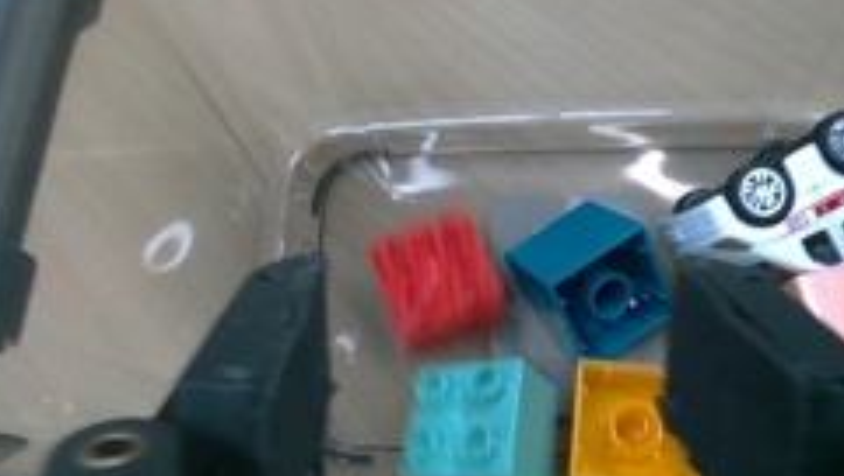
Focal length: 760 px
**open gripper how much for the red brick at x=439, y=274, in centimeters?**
Looks like 3.3 cm.

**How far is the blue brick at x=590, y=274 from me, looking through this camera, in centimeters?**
It's about 20.9 cm away.

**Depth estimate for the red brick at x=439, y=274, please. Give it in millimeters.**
Roughly 215 mm from the viewpoint.

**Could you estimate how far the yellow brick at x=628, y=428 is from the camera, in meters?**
The yellow brick at x=628, y=428 sits about 0.195 m away.

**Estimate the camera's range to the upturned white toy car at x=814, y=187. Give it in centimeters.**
19.3 cm.

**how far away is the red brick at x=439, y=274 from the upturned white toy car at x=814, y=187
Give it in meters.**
About 0.100 m apart.

